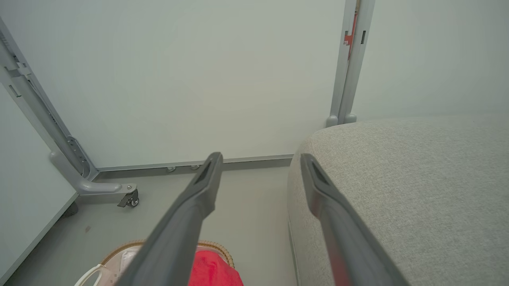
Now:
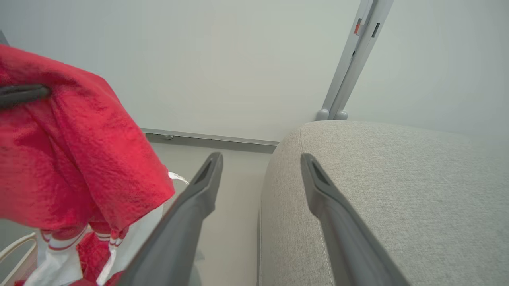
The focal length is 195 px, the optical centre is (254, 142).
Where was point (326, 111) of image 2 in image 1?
[334, 117]
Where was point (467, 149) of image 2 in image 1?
[470, 128]
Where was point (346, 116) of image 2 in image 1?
[354, 119]
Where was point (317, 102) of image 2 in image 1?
[324, 110]
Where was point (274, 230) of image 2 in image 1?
[302, 230]
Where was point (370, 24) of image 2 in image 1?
[357, 33]
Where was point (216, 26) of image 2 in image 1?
[222, 64]
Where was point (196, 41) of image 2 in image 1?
[207, 80]
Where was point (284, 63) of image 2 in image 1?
[286, 83]
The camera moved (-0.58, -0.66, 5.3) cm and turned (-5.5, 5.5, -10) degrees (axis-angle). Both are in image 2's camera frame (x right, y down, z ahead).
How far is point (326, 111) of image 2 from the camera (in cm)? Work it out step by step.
Match in image 1: (334, 117)
Lens distortion: small
Without the rotation = (334, 117) rotated by (5.5, -5.5, 10) degrees = (318, 111)
Parallax in x = 318 − 326 = -8 px, too small to triangulate
Depth by eye ≈ 65.7 cm
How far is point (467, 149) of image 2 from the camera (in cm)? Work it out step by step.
Match in image 1: (470, 128)
Lens distortion: too large to triangulate
Depth by eye ≈ 32.1 cm
